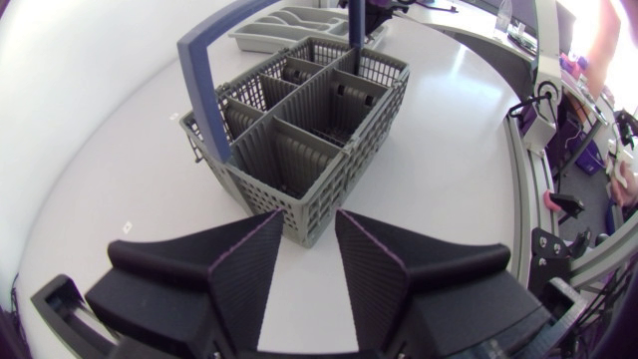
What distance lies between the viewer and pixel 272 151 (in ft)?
0.695

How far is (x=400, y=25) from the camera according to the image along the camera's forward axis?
2.138 ft

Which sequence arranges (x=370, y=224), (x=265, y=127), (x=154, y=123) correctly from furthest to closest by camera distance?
(x=154, y=123)
(x=265, y=127)
(x=370, y=224)

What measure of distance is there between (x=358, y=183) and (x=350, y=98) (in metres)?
0.105

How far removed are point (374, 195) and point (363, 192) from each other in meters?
0.014

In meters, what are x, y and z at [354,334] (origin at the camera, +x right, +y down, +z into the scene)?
(0.044, 0.168, 0.172)

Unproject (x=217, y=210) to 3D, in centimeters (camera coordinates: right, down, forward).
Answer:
(-11.5, 6.0, 26.2)

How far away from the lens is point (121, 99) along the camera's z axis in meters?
0.449

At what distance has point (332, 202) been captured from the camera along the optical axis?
0.664 feet

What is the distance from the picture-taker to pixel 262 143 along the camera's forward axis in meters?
0.196

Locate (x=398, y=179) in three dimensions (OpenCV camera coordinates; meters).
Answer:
(0.115, 0.022, 0.278)

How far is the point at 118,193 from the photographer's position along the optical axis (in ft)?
0.913

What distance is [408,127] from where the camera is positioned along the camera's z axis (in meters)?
0.335

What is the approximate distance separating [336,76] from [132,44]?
1.931 feet

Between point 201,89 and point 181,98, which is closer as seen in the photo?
point 201,89

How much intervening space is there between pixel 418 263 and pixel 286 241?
209 millimetres

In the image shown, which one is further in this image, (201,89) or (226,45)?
(226,45)

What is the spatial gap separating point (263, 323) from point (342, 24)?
25.81 inches

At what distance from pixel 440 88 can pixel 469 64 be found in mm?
242

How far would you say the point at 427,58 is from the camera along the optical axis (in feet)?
1.607

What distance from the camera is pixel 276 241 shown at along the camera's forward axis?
0.095 m

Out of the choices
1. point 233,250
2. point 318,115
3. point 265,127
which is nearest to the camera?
point 233,250

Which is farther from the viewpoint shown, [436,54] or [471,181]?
[436,54]
